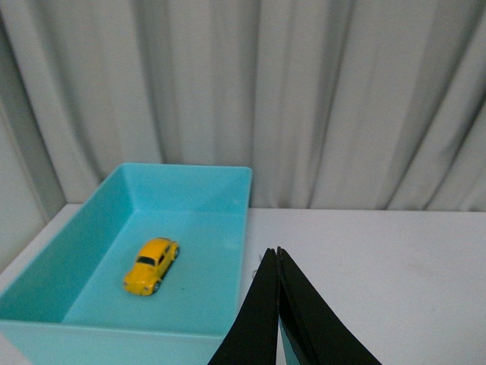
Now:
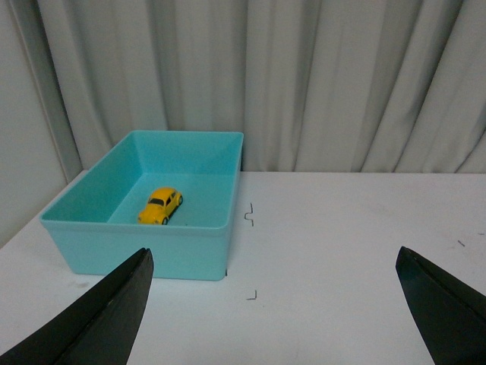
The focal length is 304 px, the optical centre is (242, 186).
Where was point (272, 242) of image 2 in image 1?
hidden
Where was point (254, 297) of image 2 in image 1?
hidden
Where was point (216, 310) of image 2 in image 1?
hidden
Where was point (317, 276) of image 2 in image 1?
hidden
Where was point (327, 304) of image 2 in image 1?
hidden
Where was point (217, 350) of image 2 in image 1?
out of view
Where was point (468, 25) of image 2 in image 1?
out of view
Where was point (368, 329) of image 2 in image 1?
out of view
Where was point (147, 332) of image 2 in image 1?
out of view
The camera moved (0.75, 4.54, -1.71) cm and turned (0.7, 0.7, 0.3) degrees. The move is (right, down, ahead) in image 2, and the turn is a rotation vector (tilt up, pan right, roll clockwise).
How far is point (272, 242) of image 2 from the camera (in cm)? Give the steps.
Match in image 1: hidden, so can't triangulate
Depth ≈ 48.6 cm
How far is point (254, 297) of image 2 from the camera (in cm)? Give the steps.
Match in image 1: hidden, so can't triangulate
Depth ≈ 39.5 cm
